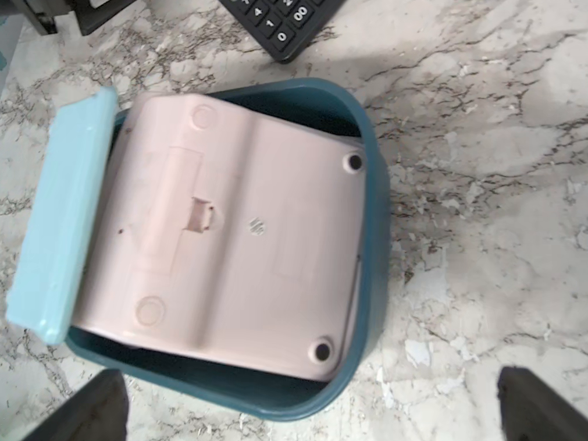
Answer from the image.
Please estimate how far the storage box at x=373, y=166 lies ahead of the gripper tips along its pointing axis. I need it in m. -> It's 0.107 m.
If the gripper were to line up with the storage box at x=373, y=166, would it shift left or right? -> Right, judging by the image.
